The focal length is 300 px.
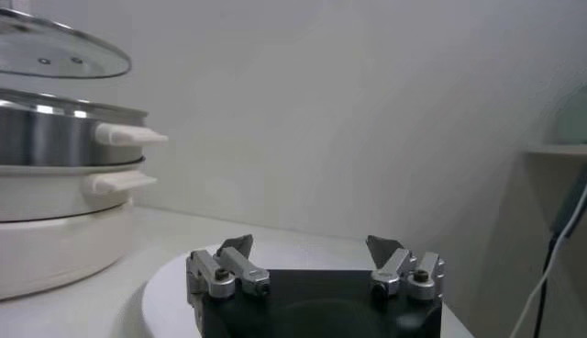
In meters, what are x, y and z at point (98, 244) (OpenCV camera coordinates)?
(-0.249, 0.093, 0.374)

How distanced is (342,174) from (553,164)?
1.587 feet

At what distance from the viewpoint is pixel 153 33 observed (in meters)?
0.675

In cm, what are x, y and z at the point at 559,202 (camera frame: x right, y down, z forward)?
(61.5, 7.5, 69.6)

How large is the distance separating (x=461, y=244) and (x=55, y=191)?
0.784 meters

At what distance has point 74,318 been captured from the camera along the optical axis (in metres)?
0.310

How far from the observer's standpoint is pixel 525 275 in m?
0.725

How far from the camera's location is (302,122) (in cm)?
68.8

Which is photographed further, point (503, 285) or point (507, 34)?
point (503, 285)

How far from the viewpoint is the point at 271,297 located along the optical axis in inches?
5.65

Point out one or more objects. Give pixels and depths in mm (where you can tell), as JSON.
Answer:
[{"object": "cover", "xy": [54, 50]}, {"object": "steel steamer", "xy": [54, 138], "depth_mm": 307}]

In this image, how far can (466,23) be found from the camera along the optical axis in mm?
653

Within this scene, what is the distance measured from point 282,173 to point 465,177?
1.405 feet

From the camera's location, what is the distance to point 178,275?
383 millimetres

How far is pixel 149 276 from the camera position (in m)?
0.415

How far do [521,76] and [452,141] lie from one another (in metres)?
0.205

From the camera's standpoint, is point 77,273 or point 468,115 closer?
point 77,273
